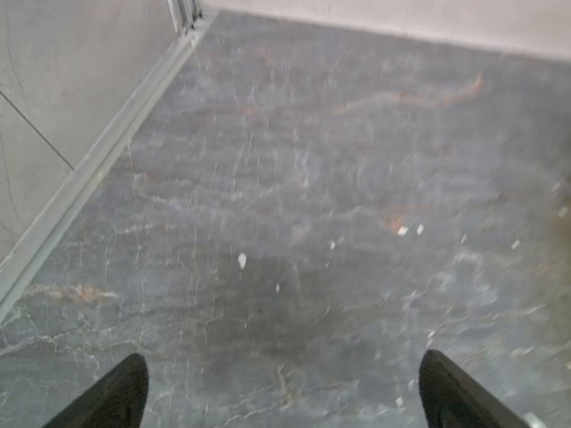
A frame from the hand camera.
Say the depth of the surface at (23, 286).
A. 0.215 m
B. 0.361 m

A. 0.215 m

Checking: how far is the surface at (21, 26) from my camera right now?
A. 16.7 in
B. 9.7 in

B. 9.7 in

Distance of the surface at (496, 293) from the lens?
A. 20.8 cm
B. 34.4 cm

A. 20.8 cm

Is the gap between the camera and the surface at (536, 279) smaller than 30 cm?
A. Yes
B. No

A. Yes

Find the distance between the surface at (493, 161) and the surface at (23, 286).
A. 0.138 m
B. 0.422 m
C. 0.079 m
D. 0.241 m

B. 0.422 m

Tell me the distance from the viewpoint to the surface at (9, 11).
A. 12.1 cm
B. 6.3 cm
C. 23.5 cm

C. 23.5 cm

